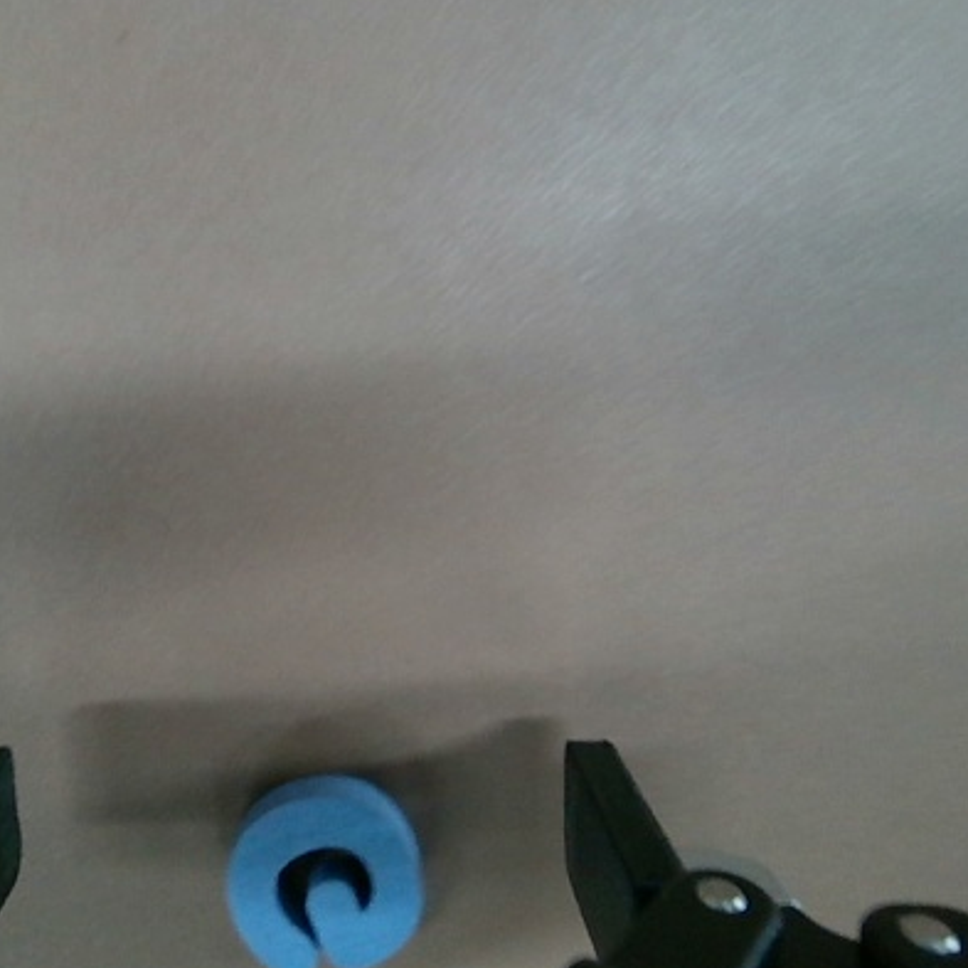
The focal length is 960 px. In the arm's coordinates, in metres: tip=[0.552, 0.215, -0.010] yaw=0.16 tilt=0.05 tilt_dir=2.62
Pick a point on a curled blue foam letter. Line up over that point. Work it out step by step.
Curled blue foam letter: pixel (323, 870)
Going straight down, the gripper lands at: (290, 764)
Error right in the picture ≈ 0.006 m
Error up in the picture ≈ -0.015 m
Picture right, in the arm's axes = (cos(yaw), sin(yaw)) = (cos(0.16), sin(0.16)) = (0.987, 0.159)
Picture up, in the arm's axes = (-sin(yaw), cos(yaw)) = (-0.159, 0.987)
Move = error right × picture right + error up × picture up = 0.006 × (0.987, 0.159) + (-0.015) × (-0.159, 0.987) = (0.008, -0.014) m
Target = tip + move = (0.552, 0.215) + (0.008, -0.014) = (0.560, 0.201) m
Distance to move = √(0.008² + (-0.014)²) = 0.016 m
Already lined up (within 0.02 m)? 0.016 < 0.02, so yes
